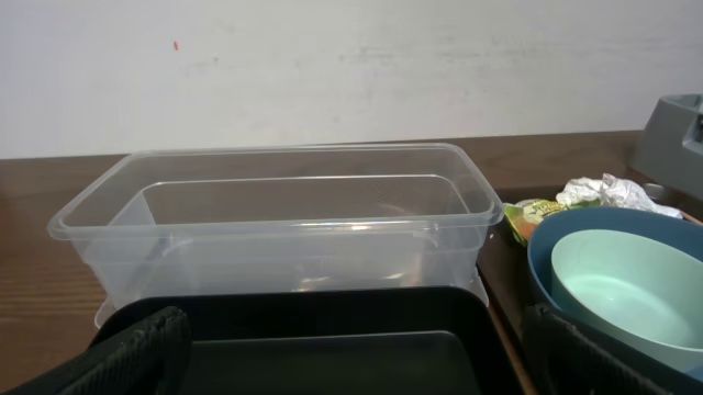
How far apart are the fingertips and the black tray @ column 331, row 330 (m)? 0.197 meters
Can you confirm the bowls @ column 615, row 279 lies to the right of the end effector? yep
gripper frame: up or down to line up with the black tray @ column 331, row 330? down
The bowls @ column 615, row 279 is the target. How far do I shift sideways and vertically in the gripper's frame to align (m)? 0.228 meters right; 0.127 meters down
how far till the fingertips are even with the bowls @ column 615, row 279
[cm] 17.5 centimeters
